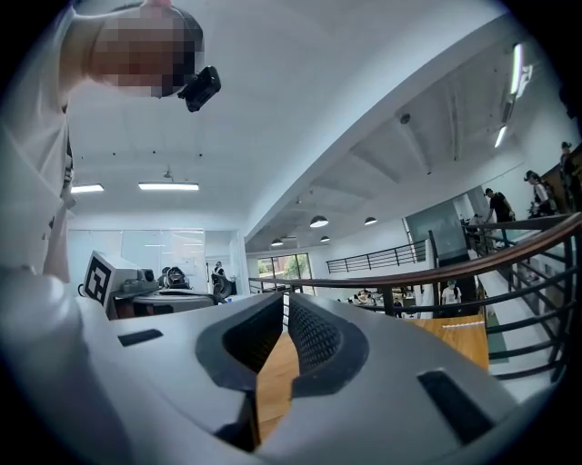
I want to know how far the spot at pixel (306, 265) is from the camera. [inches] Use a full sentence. The depth of the spot at pixel (306, 265) is 291 inches.
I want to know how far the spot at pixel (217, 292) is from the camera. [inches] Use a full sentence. The depth of the spot at pixel (217, 292) is 39 inches.
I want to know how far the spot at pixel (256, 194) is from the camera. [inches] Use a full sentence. The depth of the spot at pixel (256, 194) is 122 inches.
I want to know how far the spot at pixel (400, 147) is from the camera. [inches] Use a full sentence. The depth of the spot at pixel (400, 147) is 121 inches.
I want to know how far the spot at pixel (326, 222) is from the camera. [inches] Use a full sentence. The depth of the spot at pixel (326, 222) is 148 inches.
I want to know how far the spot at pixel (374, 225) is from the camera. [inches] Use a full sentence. The depth of the spot at pixel (374, 225) is 238 inches.
